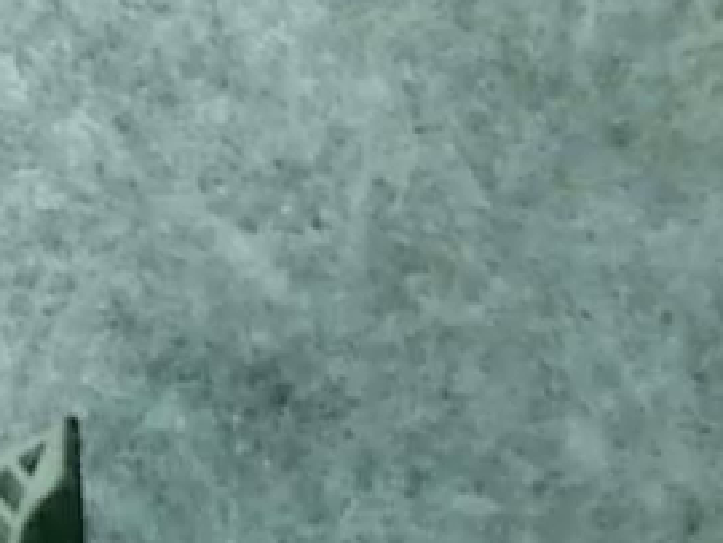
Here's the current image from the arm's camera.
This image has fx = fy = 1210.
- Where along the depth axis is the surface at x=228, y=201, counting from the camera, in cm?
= 14.0
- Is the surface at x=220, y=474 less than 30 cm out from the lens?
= yes
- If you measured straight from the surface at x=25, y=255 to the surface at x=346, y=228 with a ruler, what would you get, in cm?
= 3.8
